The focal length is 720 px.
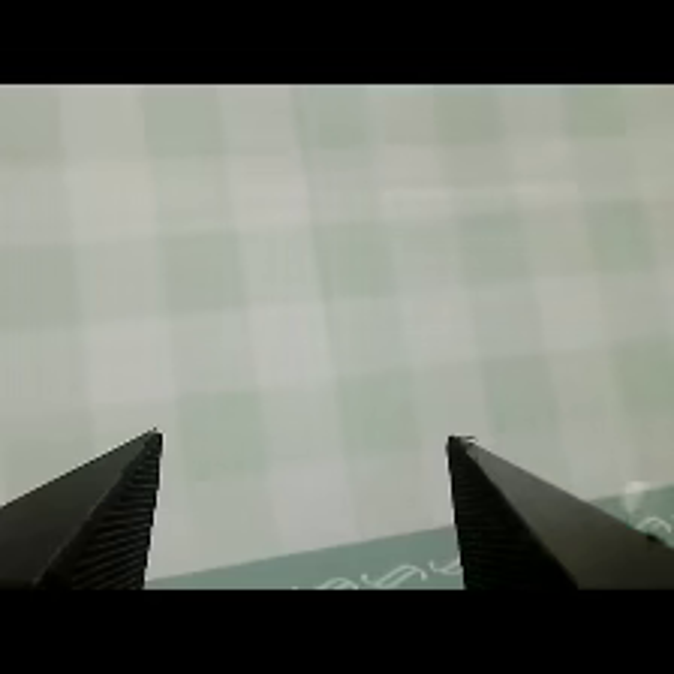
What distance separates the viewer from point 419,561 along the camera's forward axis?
360 mm

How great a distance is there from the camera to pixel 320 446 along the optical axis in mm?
359

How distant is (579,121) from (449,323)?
151mm

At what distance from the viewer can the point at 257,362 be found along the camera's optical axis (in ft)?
1.18

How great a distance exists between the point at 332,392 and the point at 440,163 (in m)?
0.14

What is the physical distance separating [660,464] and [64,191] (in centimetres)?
34.6

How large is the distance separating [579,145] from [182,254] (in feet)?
0.79

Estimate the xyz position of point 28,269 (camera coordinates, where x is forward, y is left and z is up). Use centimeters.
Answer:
(34.4, 13.6, 3.8)

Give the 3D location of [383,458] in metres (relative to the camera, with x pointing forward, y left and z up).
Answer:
(0.365, -0.035, -0.056)

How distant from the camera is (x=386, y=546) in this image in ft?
1.17

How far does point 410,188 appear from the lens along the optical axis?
0.39 m

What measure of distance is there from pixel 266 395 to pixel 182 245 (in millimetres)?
86

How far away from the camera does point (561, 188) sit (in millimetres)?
414

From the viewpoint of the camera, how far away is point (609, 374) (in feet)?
1.31

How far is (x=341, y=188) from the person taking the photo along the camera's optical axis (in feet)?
1.26

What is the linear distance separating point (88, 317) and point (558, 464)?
25.3cm

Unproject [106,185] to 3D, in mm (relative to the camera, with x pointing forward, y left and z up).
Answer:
(359, 103, 81)

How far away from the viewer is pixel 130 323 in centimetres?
35.0
